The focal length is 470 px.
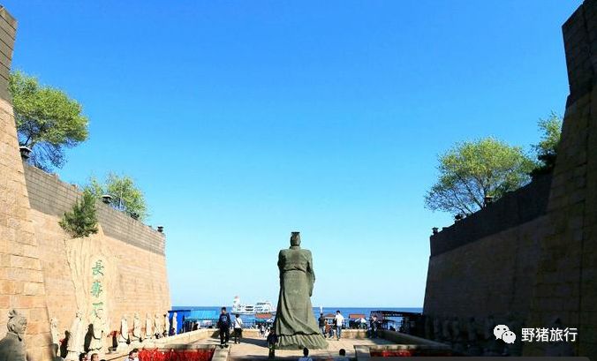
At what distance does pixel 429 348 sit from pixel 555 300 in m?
5.65

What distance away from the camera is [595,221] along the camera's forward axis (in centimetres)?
733

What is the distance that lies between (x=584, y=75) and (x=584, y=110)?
0.72m

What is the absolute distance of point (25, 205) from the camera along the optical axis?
9.07 m

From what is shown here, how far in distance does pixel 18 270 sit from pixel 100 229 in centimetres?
1350

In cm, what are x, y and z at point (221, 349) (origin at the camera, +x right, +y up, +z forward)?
(-195, -428, 1174)

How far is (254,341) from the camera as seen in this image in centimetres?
1783

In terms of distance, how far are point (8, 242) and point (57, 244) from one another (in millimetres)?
10221

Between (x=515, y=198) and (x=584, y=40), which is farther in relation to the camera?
(x=515, y=198)

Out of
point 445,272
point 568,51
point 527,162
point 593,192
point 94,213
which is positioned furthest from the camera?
point 527,162

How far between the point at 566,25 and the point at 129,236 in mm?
23215

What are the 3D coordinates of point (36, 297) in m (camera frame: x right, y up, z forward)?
(-4.92, -2.21, 8.74)

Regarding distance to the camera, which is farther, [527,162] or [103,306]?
[527,162]

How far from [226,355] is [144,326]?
16236 millimetres

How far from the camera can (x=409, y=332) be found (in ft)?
91.6

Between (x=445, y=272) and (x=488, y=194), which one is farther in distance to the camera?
(x=488, y=194)

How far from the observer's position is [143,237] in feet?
94.4

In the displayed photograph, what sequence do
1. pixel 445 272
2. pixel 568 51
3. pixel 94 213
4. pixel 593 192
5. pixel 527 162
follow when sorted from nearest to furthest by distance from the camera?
pixel 593 192
pixel 568 51
pixel 94 213
pixel 445 272
pixel 527 162

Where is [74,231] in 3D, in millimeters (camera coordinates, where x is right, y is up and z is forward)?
(-9138, -2091, 18984)

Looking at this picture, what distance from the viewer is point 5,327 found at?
7836 millimetres

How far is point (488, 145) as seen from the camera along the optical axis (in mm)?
38000

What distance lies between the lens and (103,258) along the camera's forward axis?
21.2 m

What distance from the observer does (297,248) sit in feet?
47.2
